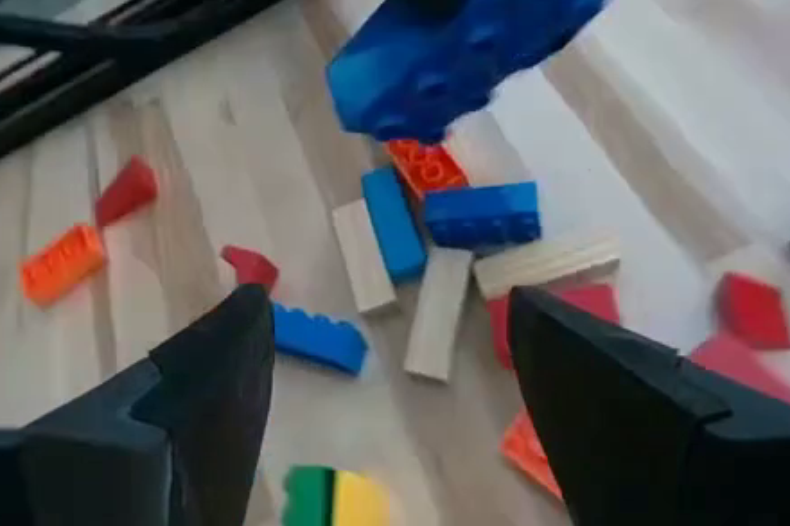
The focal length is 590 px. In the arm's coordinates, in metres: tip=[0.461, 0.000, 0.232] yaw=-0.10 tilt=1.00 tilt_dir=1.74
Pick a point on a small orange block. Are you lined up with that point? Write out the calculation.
Small orange block: at (70, 259)
Spot straight below the gripper: (542, 489)
Offset right in the picture ≈ -0.321 m
Offset up in the picture ≈ 0.176 m
Picture right, in the arm's axes = (cos(yaw), sin(yaw)) = (cos(-0.10), sin(-0.10)) = (0.995, -0.100)
Picture up, in the arm's axes = (-sin(yaw), cos(yaw)) = (0.100, 0.995)
Move = offset right × picture right + offset up × picture up = -0.321 × (0.995, -0.100) + 0.176 × (0.100, 0.995) = (-0.302, 0.207) m
New position = tip + move = (0.461, 0.000) + (-0.302, 0.207) = (0.159, 0.207) m
Distance to move = √((-0.302)² + 0.207²) = 0.366 m
Lined up (within 0.02 m)? 0.366 ≥ 0.02, so no
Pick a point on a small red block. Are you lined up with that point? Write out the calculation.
Small red block: at (130, 192)
Spot straight below the gripper: (542, 489)
Offset right in the picture ≈ -0.281 m
Offset up in the picture ≈ 0.232 m
Picture right, in the arm's axes = (cos(yaw), sin(yaw)) = (cos(-0.10), sin(-0.10)) = (0.995, -0.100)
Picture up, in the arm's axes = (-sin(yaw), cos(yaw)) = (0.100, 0.995)
Move = offset right × picture right + offset up × picture up = -0.281 × (0.995, -0.100) + 0.232 × (0.100, 0.995) = (-0.256, 0.259) m
New position = tip + move = (0.461, 0.000) + (-0.256, 0.259) = (0.205, 0.259) m
Distance to move = √((-0.256)² + 0.259²) = 0.364 m
Lined up (within 0.02 m)? 0.364 ≥ 0.02, so no
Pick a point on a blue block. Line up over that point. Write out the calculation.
Blue block: at (401, 246)
Spot straight below the gripper: (542, 489)
Offset right in the picture ≈ -0.057 m
Offset up in the picture ≈ 0.136 m
Picture right, in the arm's axes = (cos(yaw), sin(yaw)) = (cos(-0.10), sin(-0.10)) = (0.995, -0.100)
Picture up, in the arm's axes = (-sin(yaw), cos(yaw)) = (0.100, 0.995)
Move = offset right × picture right + offset up × picture up = -0.057 × (0.995, -0.100) + 0.136 × (0.100, 0.995) = (-0.043, 0.141) m
New position = tip + move = (0.461, 0.000) + (-0.043, 0.141) = (0.418, 0.141) m
Distance to move = √((-0.043)² + 0.141²) = 0.147 m
Already lined up (within 0.02 m)? 0.147 ≥ 0.02, so no
